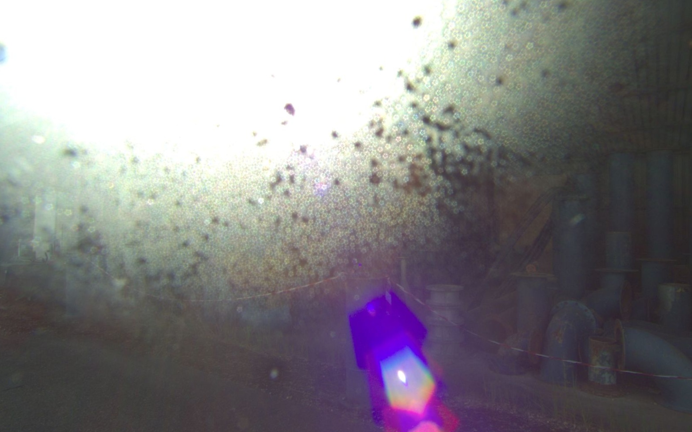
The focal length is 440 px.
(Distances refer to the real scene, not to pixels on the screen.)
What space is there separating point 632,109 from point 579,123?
1294 mm

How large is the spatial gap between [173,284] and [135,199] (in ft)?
13.5

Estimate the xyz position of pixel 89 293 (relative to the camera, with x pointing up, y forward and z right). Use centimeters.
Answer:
(-124, 715, -426)

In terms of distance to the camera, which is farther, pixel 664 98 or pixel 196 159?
pixel 196 159

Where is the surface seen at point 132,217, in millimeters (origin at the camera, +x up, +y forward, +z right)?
(-46, 11190, -5523)

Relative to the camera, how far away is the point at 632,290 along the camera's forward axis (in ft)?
17.2

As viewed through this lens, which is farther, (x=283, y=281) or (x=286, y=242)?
(x=286, y=242)

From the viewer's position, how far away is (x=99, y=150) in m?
8.79

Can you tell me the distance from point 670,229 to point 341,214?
42.5 feet

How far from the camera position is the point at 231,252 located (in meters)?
6.30

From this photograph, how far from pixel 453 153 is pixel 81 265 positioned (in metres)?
13.6

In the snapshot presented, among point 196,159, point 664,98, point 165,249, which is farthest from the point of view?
point 196,159

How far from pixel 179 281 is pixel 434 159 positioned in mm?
12716

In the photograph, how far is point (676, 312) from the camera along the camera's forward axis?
17.0 ft

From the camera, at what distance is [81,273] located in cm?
701

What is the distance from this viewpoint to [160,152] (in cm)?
2037

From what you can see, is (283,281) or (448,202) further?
(448,202)

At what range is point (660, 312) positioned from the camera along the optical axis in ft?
18.3

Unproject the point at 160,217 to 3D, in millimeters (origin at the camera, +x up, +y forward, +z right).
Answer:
(-35, 10990, -4712)

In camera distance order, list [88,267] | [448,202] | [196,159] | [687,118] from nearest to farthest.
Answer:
[88,267] → [687,118] → [448,202] → [196,159]

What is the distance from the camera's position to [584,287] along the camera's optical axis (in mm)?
5796

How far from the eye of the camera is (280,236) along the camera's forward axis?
11.2m

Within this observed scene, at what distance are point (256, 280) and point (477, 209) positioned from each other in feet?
45.1
